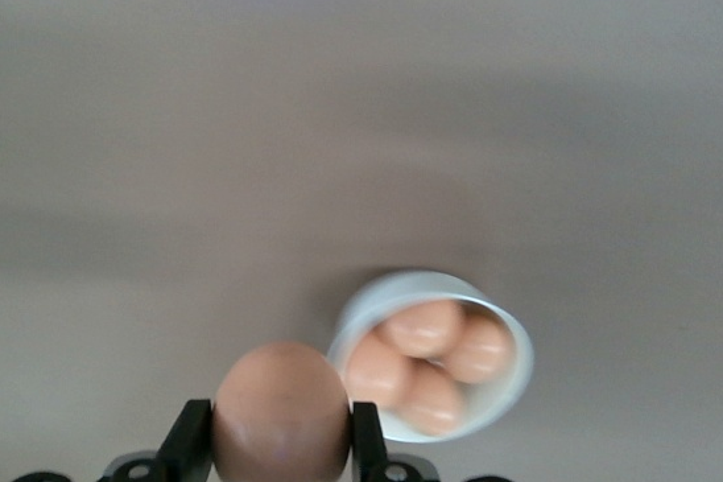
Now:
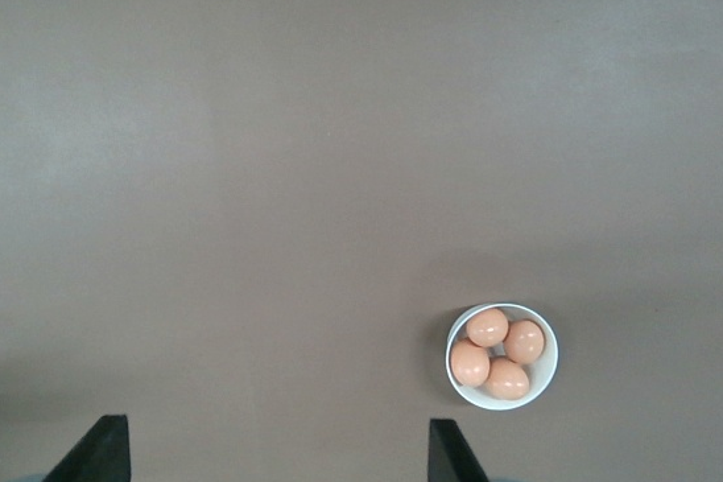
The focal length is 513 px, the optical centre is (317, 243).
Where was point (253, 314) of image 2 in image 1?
[1, 205]
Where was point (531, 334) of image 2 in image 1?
[492, 348]
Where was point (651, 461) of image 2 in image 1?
out of view
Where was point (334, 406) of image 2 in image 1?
[143, 372]
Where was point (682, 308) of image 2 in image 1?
[715, 333]
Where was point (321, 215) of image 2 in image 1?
[154, 36]
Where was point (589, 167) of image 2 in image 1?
[703, 71]
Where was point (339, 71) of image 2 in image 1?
out of view
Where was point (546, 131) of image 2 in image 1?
out of view
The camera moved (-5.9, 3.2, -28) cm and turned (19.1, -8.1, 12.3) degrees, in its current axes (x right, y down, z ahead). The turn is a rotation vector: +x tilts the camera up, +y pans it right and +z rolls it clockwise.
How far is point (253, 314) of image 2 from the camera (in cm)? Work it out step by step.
Match in image 1: (1, 205)
Lens distortion: small
Corrected for the turn = (1, 205) rotated by (-19.1, 8.1, -12.3) degrees = (98, 435)
Disparity in x = 98 - 253 = -155 px
Pixels from centre = 98 - 317 = -219 px
Depth = (focal length * move right - pixels from centre * move ahead) / disparity = (513 * (-5.9) - (-219) * (-28)) / (-155) = (-3026.7 - 6132) / (-155) = -9158.7 / (-155) = 59.1 cm
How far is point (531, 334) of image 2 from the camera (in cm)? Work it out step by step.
Match in image 1: (492, 348)
Lens distortion: small
Corrected for the turn = (492, 348) rotated by (-19.1, 8.1, -12.3) degrees = (650, 501)
Disparity in y = 501 - 334 = 167 px
Pixels from centre = 501 - 243 = 258 px
Depth = (focal length * move down - pixels from centre * move ahead) / disparity = (513 * 3.2 - 258 * (-28)) / 167 = (1641.6 - (-7224)) / 167 = 8865.6 / 167 = 53.1 cm
